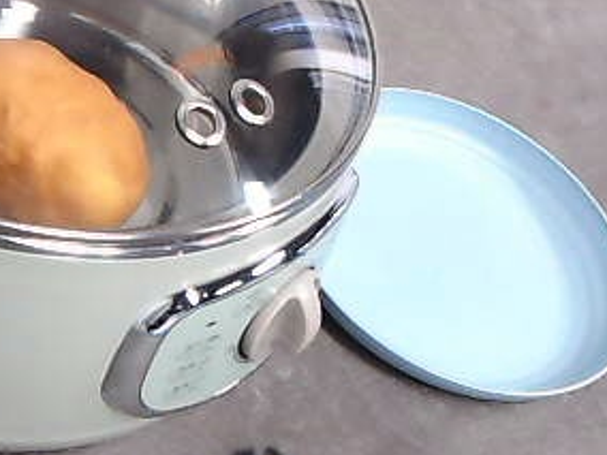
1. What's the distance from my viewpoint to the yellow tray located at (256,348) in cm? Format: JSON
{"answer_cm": null}
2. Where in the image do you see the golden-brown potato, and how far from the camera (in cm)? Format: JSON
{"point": [33, 131], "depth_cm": 32.8}
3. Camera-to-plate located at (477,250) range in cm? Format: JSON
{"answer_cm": 52.0}
